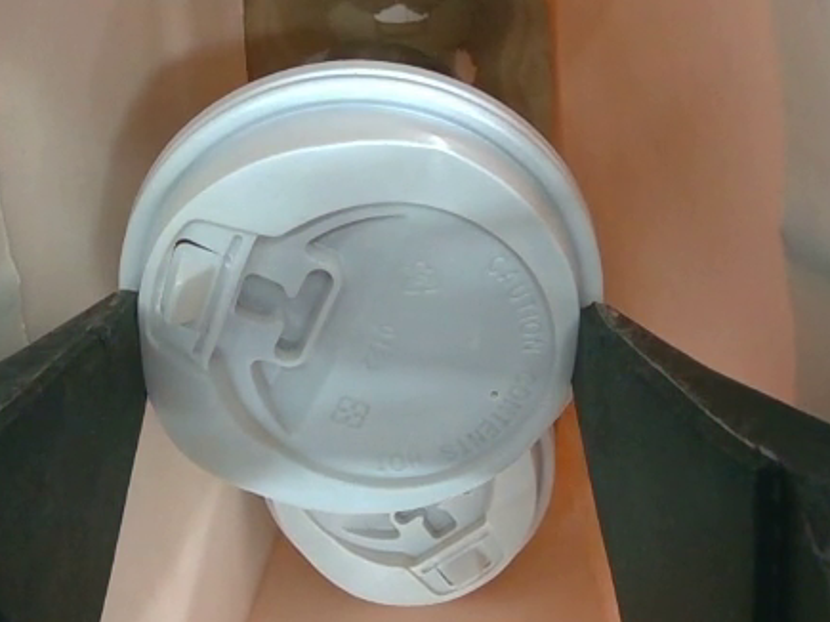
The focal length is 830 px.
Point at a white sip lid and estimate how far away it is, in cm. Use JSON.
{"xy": [361, 268], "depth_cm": 13.8}
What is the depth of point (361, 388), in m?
0.145
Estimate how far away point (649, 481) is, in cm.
10.7
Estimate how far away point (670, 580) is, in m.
0.099
